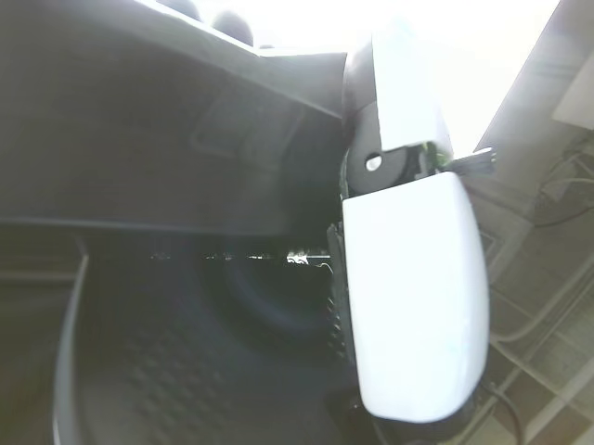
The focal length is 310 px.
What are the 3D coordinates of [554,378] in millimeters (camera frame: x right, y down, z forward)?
(1660, 903, 2010)

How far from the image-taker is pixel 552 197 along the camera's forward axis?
190.0cm

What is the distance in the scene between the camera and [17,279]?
0.468 metres

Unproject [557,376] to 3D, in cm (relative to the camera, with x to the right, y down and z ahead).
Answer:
(166.9, 88.5, 199.8)

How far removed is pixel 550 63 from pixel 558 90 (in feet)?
0.599

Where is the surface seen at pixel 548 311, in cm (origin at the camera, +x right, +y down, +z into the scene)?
(162.9, 45.7, 203.5)

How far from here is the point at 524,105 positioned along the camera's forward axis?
1941mm

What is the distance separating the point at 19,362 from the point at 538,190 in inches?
95.74

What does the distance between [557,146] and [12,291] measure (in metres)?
2.498

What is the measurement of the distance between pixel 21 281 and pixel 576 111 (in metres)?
2.273

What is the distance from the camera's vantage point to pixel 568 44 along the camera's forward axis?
1.761 metres

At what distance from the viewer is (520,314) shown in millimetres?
2154

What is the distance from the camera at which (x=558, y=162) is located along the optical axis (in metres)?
1.825

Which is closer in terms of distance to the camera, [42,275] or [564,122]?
[42,275]

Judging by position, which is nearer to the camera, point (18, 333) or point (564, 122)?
point (18, 333)

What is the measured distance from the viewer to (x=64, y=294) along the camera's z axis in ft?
1.658

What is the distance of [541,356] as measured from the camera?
6.771 feet

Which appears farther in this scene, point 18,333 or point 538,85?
point 538,85

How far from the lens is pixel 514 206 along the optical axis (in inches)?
78.98

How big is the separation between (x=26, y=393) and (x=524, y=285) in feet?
8.409

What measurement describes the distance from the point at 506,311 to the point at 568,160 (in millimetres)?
1083
